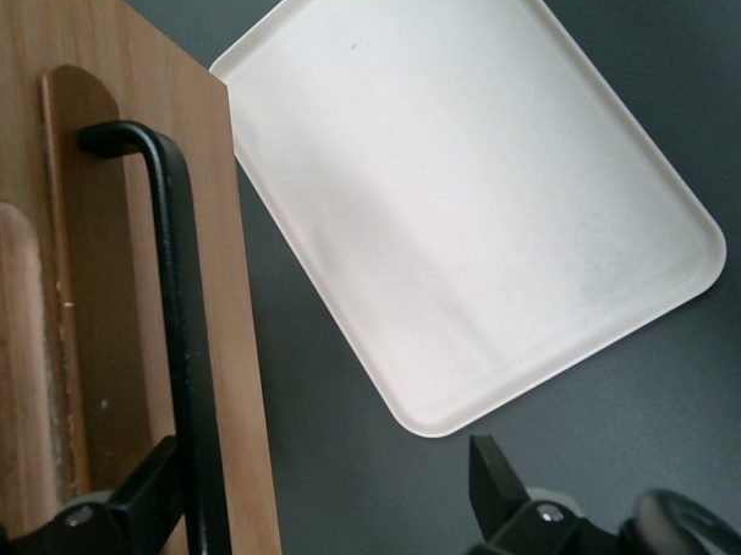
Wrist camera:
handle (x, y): (173, 294)
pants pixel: Pants not found.
